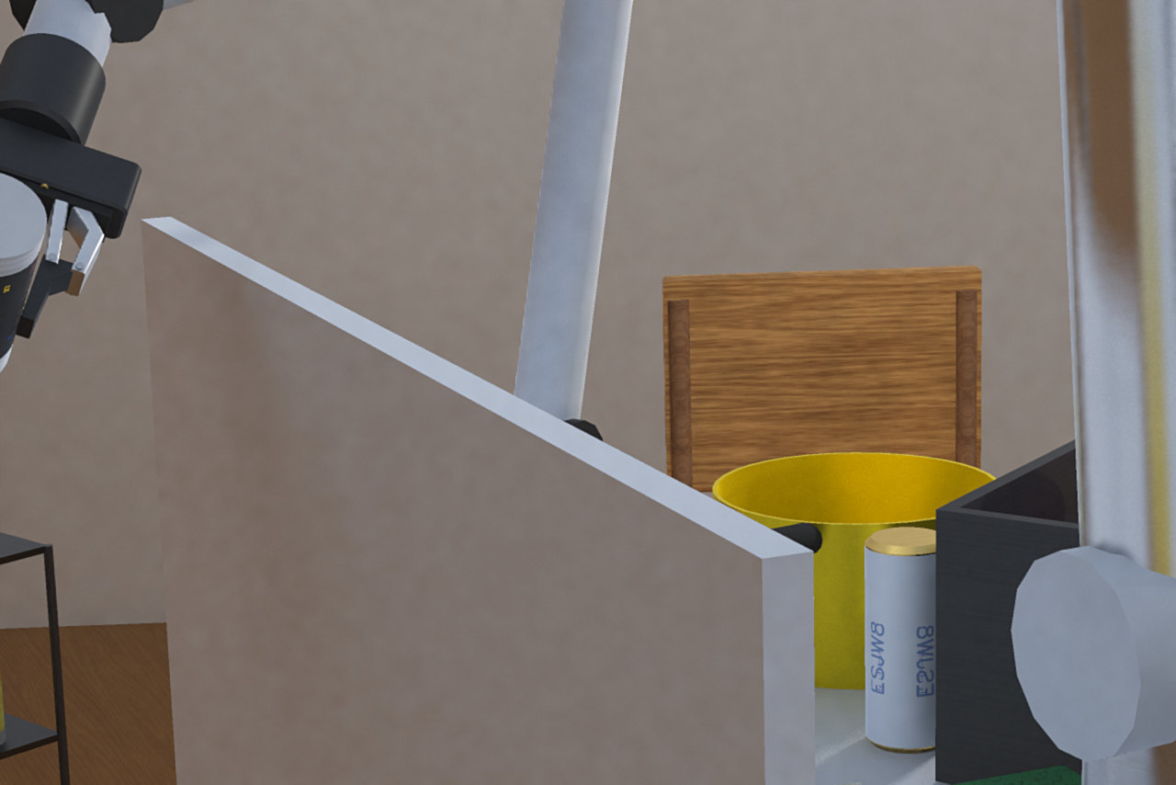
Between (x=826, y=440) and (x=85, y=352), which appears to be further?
(x=85, y=352)

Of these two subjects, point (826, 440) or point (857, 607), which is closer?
point (857, 607)

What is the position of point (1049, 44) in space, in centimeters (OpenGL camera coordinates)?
(82.7, 62.3, -477.3)

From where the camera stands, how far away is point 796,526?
173.7cm

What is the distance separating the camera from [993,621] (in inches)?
61.74

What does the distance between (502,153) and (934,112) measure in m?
0.781

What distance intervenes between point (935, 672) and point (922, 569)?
0.226 ft

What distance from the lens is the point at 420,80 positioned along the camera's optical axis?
4.744 meters

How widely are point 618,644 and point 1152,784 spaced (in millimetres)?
347

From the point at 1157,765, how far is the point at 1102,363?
7.64 inches

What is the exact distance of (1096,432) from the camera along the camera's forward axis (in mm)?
1260

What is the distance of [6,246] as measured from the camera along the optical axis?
1310 mm

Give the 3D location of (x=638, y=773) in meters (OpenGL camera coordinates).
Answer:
(0.020, -0.150, -1.050)

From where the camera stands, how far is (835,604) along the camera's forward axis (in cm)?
177.0

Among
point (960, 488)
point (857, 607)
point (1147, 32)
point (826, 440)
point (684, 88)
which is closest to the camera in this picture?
point (1147, 32)

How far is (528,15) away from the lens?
15.507 feet

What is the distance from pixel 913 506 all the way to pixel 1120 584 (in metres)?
0.700

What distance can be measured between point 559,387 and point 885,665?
12.08 inches

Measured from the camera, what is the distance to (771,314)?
3.503 meters

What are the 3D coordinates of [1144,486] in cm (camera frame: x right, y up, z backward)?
(26.0, -4.4, -124.7)

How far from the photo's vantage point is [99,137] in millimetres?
4744

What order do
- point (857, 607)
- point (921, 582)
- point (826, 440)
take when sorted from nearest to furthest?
point (921, 582)
point (857, 607)
point (826, 440)

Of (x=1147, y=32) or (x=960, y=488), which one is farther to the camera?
(x=960, y=488)
